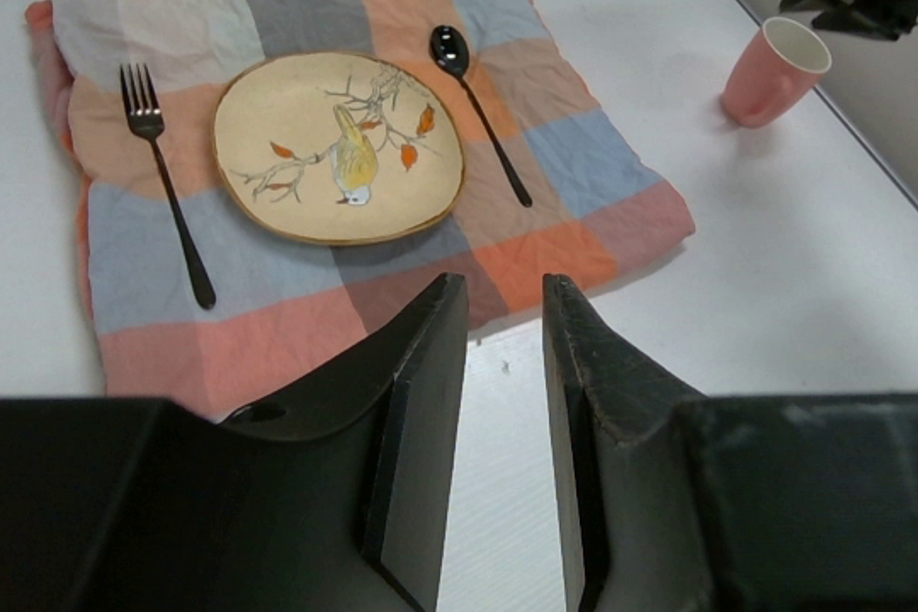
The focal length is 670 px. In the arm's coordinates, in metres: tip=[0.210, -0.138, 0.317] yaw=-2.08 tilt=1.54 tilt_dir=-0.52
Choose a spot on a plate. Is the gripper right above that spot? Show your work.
Plate: pixel (339, 152)
Where the gripper would land: (355, 550)
Error right in the image: about -0.057 m
Error up in the image: about 0.287 m
Image right, in the arm's axes = (cos(yaw), sin(yaw)) = (cos(-2.08), sin(-2.08)) = (-0.487, -0.873)
Image up, in the arm's axes = (-sin(yaw), cos(yaw)) = (0.873, -0.487)
Move = error right * image right + error up * image up = -0.057 * (-0.487, -0.873) + 0.287 * (0.873, -0.487) = (0.278, -0.090) m
New position = tip + move = (0.210, -0.138) + (0.278, -0.090) = (0.488, -0.228) m
Length of the move = sqrt(0.278^2 + (-0.090)^2) = 0.292 m
Lined up (within 0.02 m)? 0.292 >= 0.02, so no
